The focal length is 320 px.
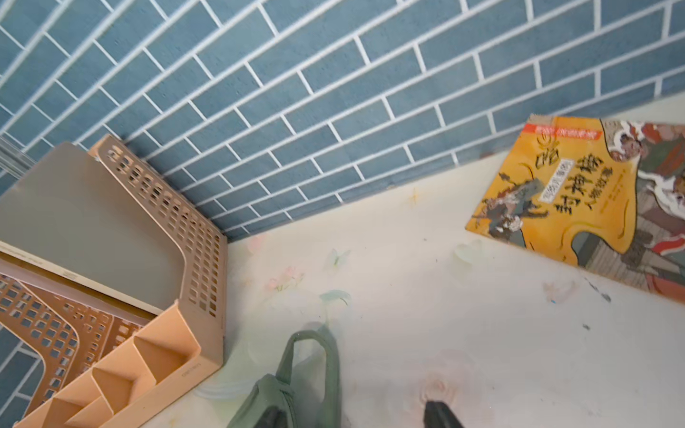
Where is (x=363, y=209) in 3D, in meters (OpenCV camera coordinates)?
(0.037, -0.006, 0.542)

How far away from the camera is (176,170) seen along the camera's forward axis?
0.630m

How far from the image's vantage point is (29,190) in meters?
0.435

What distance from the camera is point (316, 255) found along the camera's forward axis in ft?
1.728

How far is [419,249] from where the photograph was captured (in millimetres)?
425

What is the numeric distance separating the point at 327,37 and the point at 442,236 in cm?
28.4

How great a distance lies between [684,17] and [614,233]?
0.735 feet

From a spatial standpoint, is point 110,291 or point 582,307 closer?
point 582,307

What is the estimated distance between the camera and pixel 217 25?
43.9cm

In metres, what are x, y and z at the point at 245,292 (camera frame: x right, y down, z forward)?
(-0.171, 0.131, 0.561)

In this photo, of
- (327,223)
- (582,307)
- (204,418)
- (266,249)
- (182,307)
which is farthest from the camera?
(266,249)

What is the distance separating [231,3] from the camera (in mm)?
419

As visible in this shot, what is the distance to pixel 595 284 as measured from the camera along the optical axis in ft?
0.958

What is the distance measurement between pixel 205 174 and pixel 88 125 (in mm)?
208

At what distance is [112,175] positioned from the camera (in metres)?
0.518

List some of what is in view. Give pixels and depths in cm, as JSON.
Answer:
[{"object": "peach file rack", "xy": [108, 358], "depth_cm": 47.0}, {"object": "orange picture book", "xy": [627, 213], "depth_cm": 31.0}]

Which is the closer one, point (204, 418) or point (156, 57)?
point (204, 418)

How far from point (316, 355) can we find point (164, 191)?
16.59 inches
